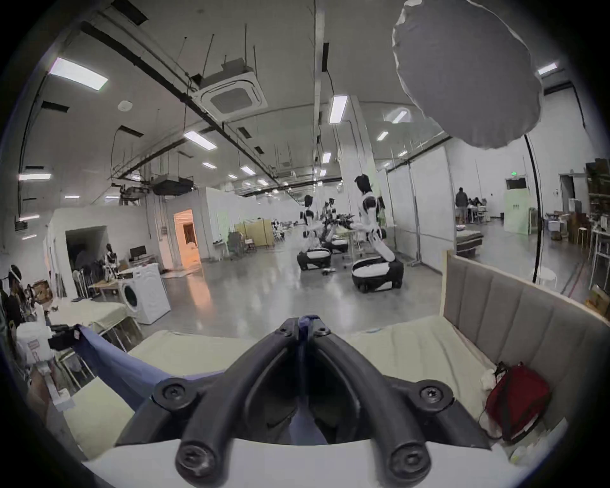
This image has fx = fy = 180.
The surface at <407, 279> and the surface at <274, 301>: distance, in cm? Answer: 200
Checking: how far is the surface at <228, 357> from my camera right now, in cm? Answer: 78
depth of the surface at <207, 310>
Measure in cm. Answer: 245
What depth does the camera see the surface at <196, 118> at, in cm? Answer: 392
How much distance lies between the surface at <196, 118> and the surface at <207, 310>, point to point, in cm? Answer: 531
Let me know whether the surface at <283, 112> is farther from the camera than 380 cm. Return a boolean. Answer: True
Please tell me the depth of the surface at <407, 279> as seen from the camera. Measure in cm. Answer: 237
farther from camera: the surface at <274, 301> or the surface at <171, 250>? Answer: surface at <171, 250>
